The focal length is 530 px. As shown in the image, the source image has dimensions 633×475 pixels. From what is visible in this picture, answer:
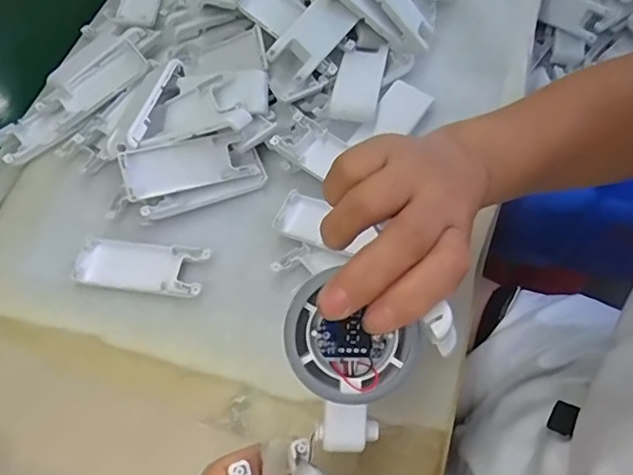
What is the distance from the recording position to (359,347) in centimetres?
22.6

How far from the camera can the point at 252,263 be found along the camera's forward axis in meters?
0.404

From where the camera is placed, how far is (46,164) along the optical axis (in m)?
0.469

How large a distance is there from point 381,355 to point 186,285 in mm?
217

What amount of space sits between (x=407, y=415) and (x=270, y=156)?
9.29 inches

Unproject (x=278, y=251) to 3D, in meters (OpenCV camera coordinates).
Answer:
(-0.029, 0.011, 0.408)

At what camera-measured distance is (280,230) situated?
1.353 feet

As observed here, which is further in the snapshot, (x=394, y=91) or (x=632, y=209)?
(x=632, y=209)

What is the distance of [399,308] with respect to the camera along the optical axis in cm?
21.5

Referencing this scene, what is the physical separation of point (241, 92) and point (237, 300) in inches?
7.28

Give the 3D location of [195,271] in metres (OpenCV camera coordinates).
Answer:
(-0.093, 0.027, 0.409)

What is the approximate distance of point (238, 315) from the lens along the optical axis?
1.280 ft

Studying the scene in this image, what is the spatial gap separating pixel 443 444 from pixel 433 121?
276 millimetres

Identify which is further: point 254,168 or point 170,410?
point 254,168

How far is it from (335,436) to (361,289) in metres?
0.077

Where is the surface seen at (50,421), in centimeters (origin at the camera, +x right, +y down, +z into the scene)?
(-18.7, 12.9, 37.3)

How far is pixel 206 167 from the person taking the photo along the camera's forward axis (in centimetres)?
43.5

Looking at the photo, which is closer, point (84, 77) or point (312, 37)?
point (312, 37)

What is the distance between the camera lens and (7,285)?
0.426m

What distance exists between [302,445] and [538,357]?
290 millimetres

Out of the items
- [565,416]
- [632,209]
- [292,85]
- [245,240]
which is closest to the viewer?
[565,416]

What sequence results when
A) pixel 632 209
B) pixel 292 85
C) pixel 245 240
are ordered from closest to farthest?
pixel 245 240 → pixel 292 85 → pixel 632 209

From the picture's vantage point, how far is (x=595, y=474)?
0.268 meters
